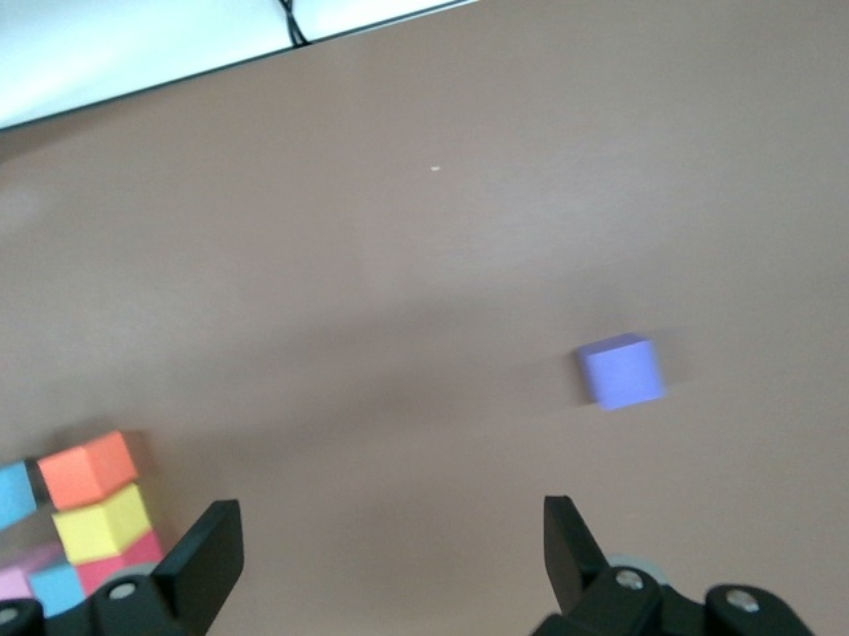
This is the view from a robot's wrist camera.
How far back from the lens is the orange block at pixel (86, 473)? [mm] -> 569
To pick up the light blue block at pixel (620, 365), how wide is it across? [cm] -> 7.3
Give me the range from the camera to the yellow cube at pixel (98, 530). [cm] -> 57.9
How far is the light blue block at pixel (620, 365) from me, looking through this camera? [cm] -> 51.5
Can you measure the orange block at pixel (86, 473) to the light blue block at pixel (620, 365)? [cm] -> 59.1
